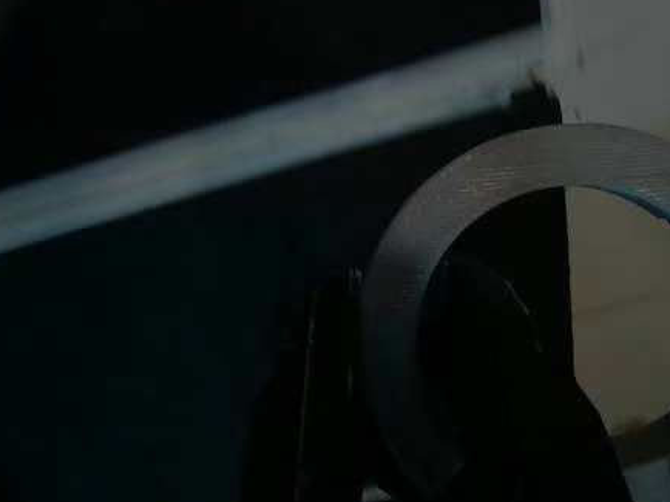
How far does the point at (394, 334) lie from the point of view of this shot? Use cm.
8.9 cm
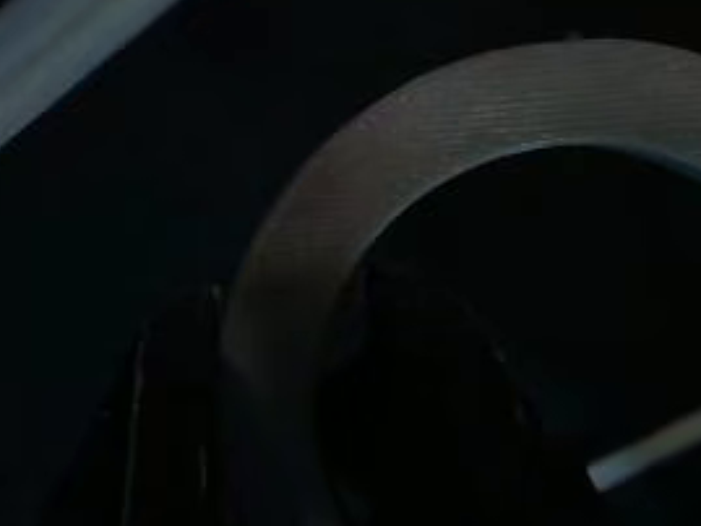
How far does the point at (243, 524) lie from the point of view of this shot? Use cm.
8.9 cm
